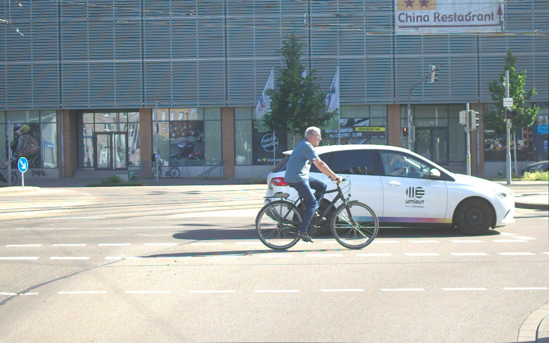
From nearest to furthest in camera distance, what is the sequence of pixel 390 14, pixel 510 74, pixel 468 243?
pixel 468 243
pixel 510 74
pixel 390 14

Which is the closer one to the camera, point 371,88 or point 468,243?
point 468,243

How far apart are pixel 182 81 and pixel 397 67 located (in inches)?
542

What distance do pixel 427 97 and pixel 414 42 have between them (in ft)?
11.9

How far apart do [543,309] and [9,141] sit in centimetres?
5801

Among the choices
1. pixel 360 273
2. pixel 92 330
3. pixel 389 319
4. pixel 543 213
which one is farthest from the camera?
pixel 543 213

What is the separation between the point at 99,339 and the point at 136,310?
1481mm

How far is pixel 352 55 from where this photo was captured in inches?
2462

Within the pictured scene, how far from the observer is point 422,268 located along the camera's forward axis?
12.5 meters

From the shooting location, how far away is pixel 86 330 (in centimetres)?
835

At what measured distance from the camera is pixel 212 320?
8.80 meters

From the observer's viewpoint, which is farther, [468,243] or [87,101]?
[87,101]

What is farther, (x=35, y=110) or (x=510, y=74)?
(x=35, y=110)

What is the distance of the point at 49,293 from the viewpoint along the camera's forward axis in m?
10.4

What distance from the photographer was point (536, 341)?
8022mm

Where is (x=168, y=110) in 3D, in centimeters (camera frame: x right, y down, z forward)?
(-679, -370, 6371)

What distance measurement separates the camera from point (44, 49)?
63434 millimetres

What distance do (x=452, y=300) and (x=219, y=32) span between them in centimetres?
5402

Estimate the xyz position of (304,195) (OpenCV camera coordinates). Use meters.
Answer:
(0.47, 0.41, 14.47)

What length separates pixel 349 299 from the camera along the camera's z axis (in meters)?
10.2

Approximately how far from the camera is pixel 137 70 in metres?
63.2

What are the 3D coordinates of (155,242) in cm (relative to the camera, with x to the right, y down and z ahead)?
(-184, 116, 1535)

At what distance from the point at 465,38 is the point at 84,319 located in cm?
5608
